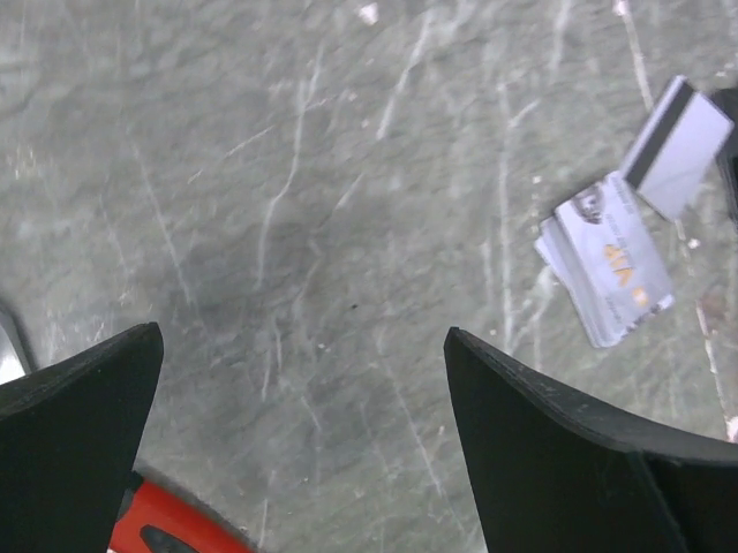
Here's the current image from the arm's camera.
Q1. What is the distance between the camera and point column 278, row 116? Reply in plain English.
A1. As far as I can tell, point column 278, row 116 is 252 millimetres from the camera.

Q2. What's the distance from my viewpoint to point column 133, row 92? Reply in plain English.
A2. The image puts point column 133, row 92 at a depth of 227 millimetres.

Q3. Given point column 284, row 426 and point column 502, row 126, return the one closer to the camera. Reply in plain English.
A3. Checking point column 284, row 426 against point column 502, row 126, the one with less depth is point column 284, row 426.

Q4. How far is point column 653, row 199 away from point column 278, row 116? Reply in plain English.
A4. The actual distance between point column 653, row 199 and point column 278, row 116 is close to 246 millimetres.

